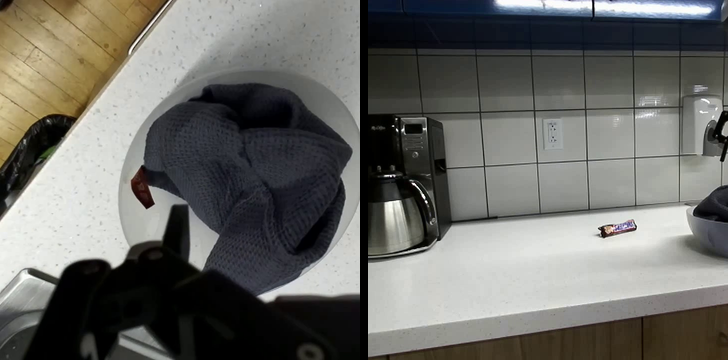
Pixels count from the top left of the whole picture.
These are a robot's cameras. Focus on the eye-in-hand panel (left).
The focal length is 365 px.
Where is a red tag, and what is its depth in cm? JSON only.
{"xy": [142, 189], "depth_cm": 29.4}
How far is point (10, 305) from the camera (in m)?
0.366
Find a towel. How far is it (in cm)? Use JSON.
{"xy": [265, 175], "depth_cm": 29.0}
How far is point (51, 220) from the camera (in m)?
0.347
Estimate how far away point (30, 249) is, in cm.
35.3
